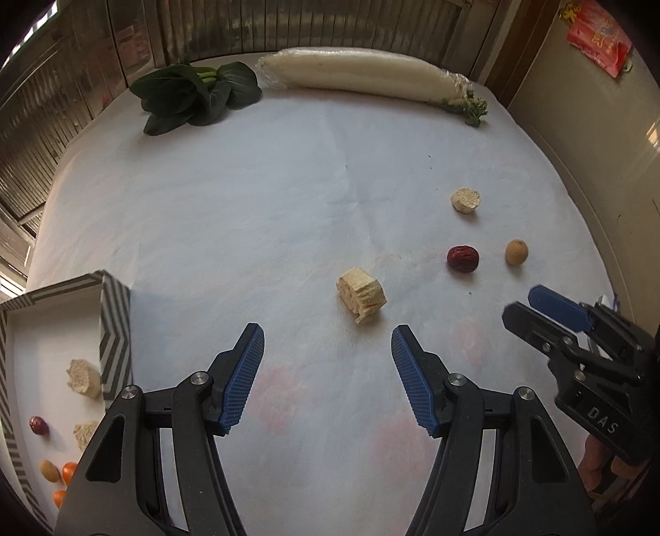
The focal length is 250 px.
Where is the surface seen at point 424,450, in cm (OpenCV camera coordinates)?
(6.6, 12.3, 13.0)

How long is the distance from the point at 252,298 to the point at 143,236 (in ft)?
0.385

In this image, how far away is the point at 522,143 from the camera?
0.316 meters

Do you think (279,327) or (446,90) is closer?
(279,327)

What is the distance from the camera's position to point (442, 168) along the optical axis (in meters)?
0.243

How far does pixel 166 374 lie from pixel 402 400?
0.521 feet

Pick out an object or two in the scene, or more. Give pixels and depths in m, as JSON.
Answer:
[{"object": "pale round slice", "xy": [466, 200], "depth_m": 0.208}, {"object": "pale cut chunk", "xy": [362, 299], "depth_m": 0.147}, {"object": "striped box", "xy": [111, 313], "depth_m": 0.123}, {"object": "long wrapped white radish", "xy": [363, 74], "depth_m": 0.258}, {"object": "red jujube", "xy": [463, 258], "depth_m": 0.178}, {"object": "tan round fruit", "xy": [516, 251], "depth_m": 0.187}]

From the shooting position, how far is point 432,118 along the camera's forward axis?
0.948 feet

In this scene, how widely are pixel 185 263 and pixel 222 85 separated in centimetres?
23.1

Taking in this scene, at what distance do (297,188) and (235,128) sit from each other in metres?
0.121

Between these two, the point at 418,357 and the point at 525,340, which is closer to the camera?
the point at 418,357

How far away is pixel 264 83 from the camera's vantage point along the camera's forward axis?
0.274 metres

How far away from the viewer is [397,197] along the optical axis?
0.215 meters

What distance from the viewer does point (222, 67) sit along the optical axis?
0.779 ft

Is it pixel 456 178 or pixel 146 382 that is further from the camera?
pixel 456 178

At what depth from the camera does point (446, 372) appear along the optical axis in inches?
3.09

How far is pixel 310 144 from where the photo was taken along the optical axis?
0.234m

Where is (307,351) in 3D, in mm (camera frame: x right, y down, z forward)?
(-13, 52, 155)
